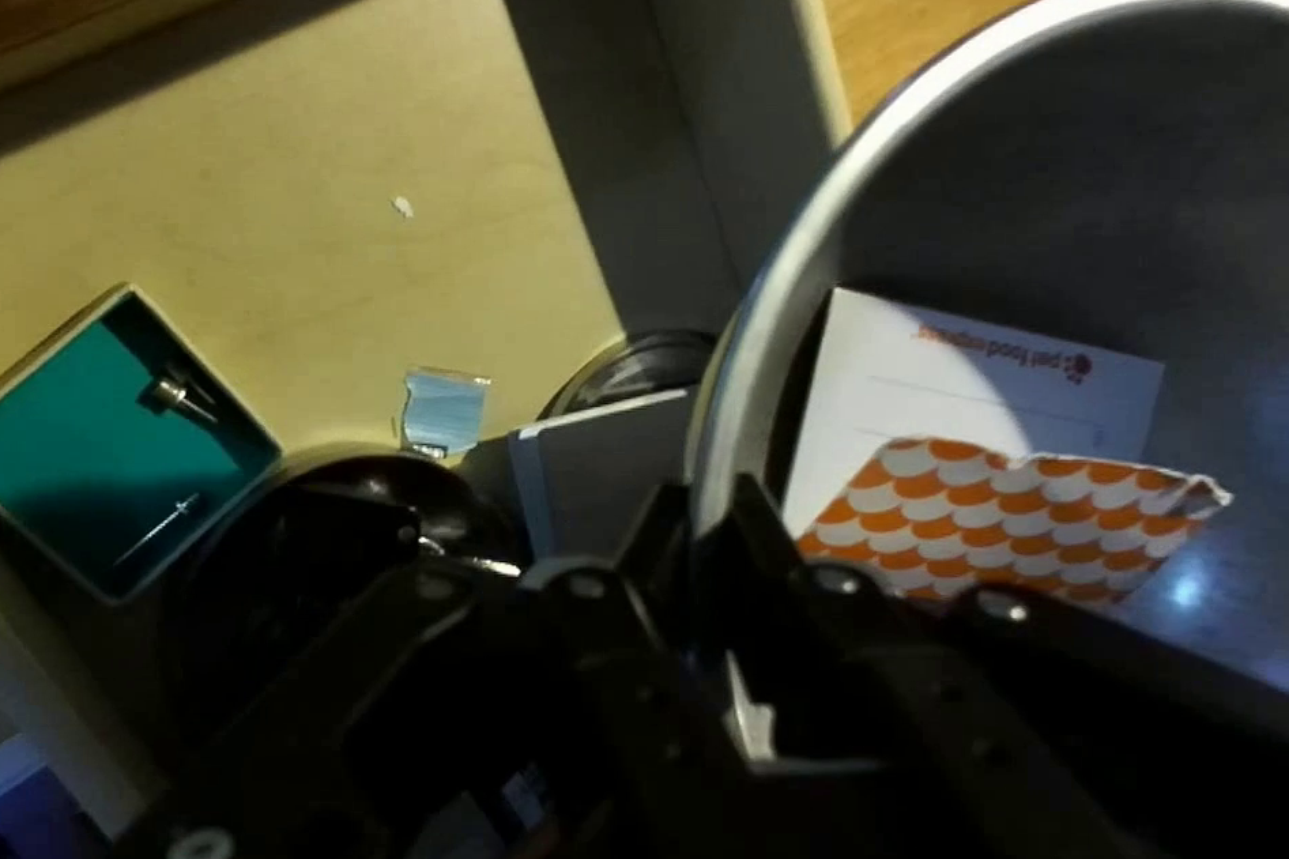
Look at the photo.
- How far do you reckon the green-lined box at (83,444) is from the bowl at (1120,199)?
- 0.264 meters.
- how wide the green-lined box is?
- 0.070 meters.
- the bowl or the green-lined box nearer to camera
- The bowl.
